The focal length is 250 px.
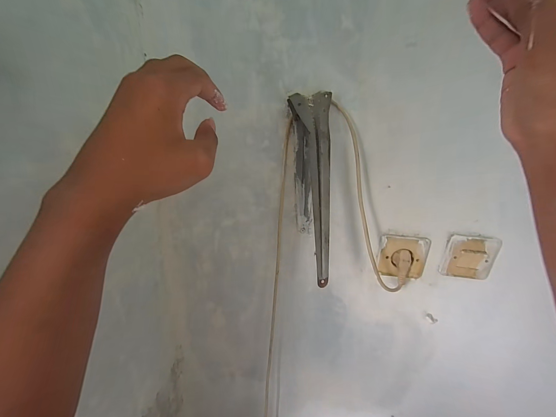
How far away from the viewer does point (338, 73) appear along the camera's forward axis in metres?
0.37

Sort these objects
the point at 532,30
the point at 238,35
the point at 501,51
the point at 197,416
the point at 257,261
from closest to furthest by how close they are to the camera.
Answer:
the point at 532,30 < the point at 501,51 < the point at 238,35 < the point at 257,261 < the point at 197,416

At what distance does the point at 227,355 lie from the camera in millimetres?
574

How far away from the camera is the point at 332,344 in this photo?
52.5 centimetres

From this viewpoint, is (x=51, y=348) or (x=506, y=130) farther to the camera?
(x=506, y=130)

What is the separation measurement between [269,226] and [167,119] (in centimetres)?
30.5

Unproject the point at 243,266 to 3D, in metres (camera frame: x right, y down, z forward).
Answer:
(-0.070, 0.117, 0.497)

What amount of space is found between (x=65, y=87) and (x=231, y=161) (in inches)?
8.77

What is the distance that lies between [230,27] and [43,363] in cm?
42.2

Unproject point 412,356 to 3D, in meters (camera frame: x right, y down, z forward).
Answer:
(0.276, 0.304, 0.510)

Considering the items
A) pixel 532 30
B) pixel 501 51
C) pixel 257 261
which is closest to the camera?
pixel 532 30

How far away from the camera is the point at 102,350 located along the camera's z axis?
0.36 meters

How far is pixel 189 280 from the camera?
0.52 m

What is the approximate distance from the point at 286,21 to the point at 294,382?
0.70 meters

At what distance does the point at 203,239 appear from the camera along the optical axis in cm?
48.7

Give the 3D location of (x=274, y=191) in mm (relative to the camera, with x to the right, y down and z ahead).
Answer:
(-6, -29, 436)

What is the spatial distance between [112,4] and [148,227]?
32.0 cm

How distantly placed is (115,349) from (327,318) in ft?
1.24

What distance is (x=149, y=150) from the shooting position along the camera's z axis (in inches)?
6.87

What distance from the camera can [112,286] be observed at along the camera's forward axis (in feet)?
1.20

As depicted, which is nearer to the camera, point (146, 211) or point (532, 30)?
point (532, 30)

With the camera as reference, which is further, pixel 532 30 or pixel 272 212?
pixel 272 212

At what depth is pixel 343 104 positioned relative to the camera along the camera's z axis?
0.38 m
